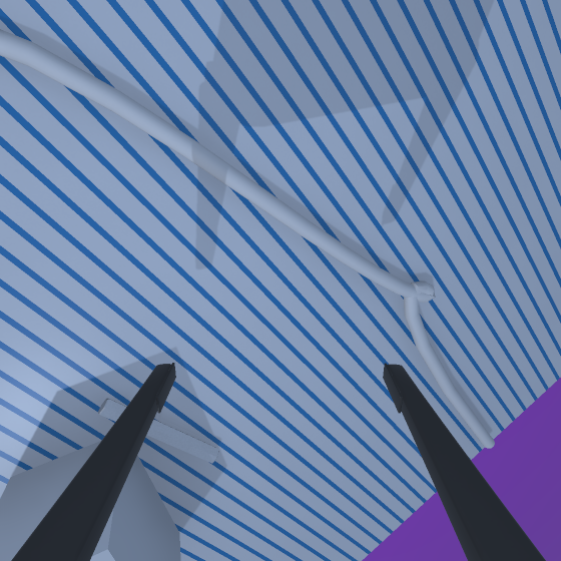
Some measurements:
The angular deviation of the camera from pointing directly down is 24°.
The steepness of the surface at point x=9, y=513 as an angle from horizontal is 90°.
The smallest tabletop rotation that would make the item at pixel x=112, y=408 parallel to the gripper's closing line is 40°.
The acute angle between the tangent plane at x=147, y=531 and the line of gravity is 0°.
